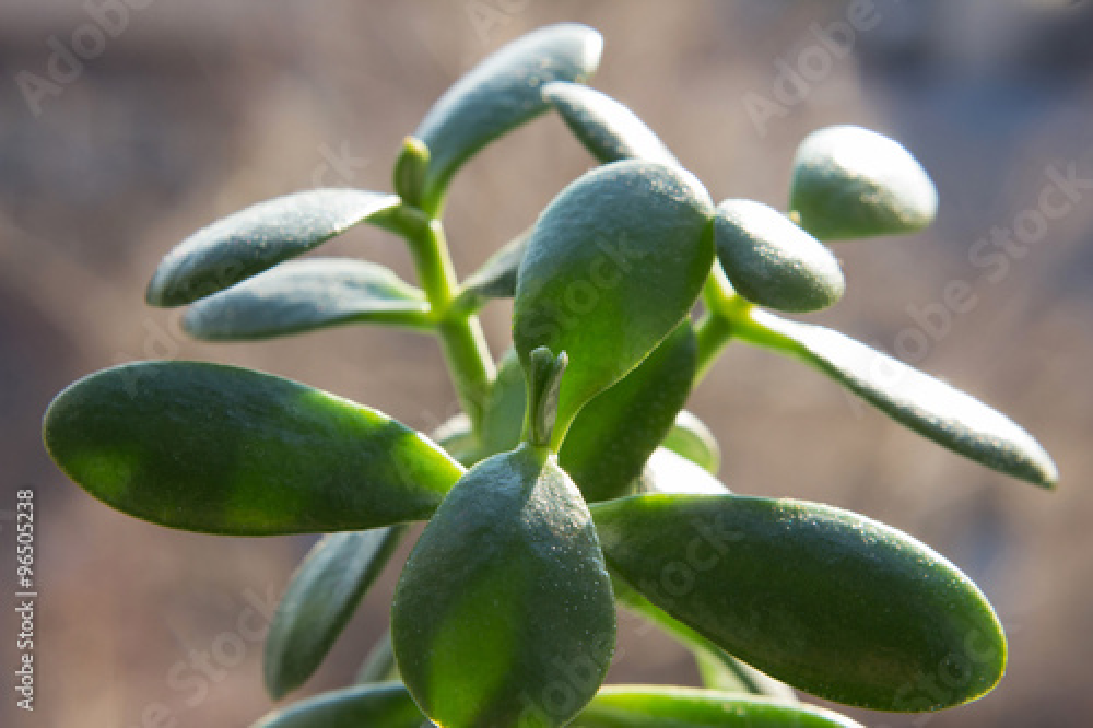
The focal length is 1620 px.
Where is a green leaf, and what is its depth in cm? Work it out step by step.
Position in the image: (241, 453)
Edges: (44, 427), (455, 479)
Size in the image = sqrt((455 - 44)^2 + (479 - 427)^2) = 414 px
Physical size ≈ 3.5 cm
Depth = focal length * physical size / size in the image = 1620 * 3.5 / 414 = 13.7 cm
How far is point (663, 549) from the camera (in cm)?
13.5
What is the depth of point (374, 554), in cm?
15.9
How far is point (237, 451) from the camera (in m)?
0.137
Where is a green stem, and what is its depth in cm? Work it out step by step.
Position in the image: (444, 315)
Edges: (407, 206), (479, 433)
Size in the image = sqrt((479 - 407)^2 + (433 - 206)^2) = 238 px
Physical size ≈ 2.6 cm
Depth = focal length * physical size / size in the image = 1620 * 2.6 / 238 = 17.7 cm
